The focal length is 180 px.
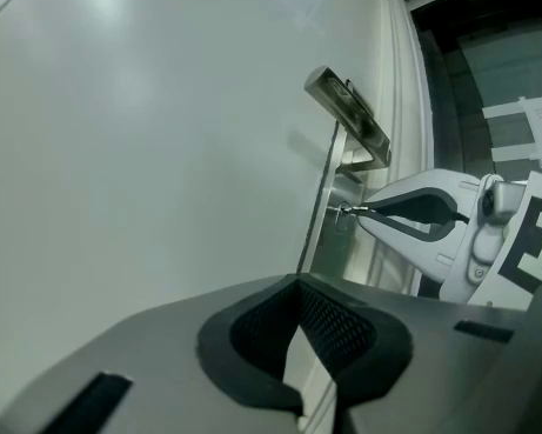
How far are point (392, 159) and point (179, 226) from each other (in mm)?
282

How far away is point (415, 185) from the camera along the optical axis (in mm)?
124

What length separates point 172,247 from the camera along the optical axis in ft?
0.428

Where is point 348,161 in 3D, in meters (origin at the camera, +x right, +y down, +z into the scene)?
(0.091, -0.064, 0.188)

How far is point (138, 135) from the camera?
10.9 cm

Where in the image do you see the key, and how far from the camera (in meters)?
(345,211), 0.201 meters

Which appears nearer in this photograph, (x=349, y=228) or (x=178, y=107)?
(x=178, y=107)

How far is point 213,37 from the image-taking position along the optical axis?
116 mm

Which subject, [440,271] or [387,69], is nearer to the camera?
[440,271]

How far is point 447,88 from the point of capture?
33.5 cm

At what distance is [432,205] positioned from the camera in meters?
0.119

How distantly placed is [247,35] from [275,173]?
15.4 cm

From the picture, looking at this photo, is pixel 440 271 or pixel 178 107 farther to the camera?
pixel 178 107

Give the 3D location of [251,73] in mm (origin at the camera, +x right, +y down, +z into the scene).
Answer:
(-24, -137, 140)

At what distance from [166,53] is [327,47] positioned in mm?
220

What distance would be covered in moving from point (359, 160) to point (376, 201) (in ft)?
0.190

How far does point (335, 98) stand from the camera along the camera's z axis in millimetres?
110

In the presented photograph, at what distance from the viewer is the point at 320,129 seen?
0.186 metres
